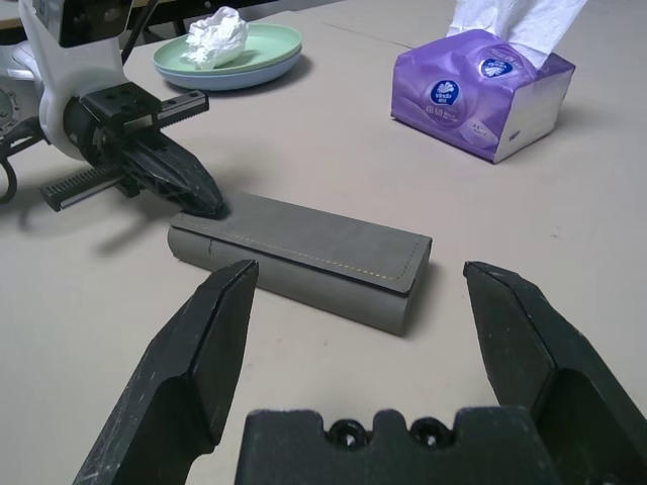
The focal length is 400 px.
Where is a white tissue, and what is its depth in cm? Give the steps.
Location: (216, 39)
Edges: (184, 57), (246, 23)
Apparent size = sqrt((246 - 184)^2 + (57 - 23)^2) = 71 px
Physical size: about 9.0 cm
Depth = focal length * physical size / apparent size = 400 * 9.0 / 71 = 50.7 cm
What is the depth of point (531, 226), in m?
0.269
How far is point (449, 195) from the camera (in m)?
0.300
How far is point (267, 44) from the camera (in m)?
0.560
